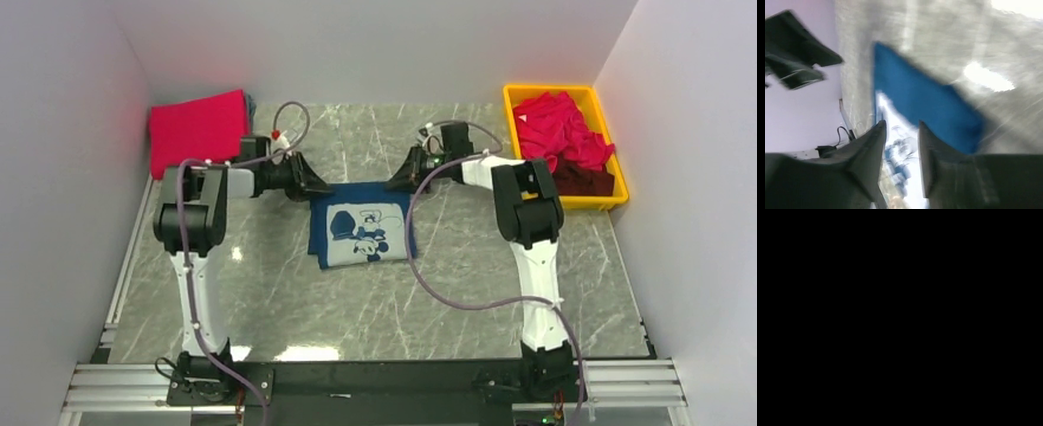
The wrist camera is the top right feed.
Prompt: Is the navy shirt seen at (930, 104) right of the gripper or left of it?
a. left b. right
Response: b. right

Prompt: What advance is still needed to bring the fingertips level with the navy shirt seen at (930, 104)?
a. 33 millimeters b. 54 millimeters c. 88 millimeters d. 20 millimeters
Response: a. 33 millimeters

